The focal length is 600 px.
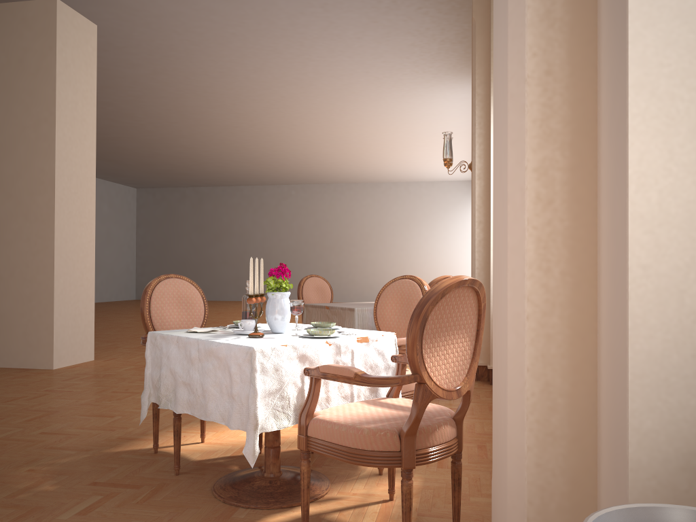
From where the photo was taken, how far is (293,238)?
20.6 m

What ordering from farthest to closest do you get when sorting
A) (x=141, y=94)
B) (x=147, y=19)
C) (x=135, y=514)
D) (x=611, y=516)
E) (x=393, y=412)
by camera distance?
(x=141, y=94) → (x=147, y=19) → (x=135, y=514) → (x=393, y=412) → (x=611, y=516)

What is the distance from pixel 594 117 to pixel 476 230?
14.3 feet

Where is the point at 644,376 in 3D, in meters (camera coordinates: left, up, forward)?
(-0.42, -0.15, 0.85)

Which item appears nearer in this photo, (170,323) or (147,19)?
(170,323)

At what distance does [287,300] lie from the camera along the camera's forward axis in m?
2.58

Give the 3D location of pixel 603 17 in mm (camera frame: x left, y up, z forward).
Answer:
(-424, 416, 1000)

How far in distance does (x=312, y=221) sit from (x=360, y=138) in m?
7.19

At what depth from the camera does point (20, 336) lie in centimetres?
591

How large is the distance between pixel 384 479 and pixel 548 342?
1898mm

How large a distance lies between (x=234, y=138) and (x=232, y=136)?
0.87 feet

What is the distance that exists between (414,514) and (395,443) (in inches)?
22.4

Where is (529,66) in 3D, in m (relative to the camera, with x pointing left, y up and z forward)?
(-0.32, 0.35, 1.06)

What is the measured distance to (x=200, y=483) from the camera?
8.79ft

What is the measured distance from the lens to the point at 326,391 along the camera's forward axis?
92.2 inches

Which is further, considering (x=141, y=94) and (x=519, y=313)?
(x=141, y=94)

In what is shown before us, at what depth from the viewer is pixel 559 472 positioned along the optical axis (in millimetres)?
1041

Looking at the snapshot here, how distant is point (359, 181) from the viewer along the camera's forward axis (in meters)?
19.9

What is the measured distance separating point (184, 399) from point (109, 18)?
20.9 ft

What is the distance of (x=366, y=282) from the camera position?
20.1m

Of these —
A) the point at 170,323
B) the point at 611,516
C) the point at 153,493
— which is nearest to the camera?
the point at 611,516

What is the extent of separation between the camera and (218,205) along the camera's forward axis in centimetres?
2111

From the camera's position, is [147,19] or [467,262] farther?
[467,262]
